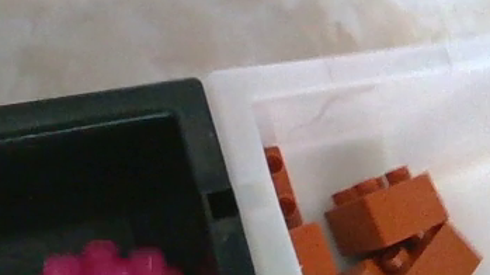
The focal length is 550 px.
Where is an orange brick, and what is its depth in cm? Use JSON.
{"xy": [382, 219], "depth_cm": 19.8}
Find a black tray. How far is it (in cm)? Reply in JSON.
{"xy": [7, 185], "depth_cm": 16.3}
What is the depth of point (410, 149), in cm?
23.2
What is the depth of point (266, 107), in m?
0.154
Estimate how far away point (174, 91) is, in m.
0.145
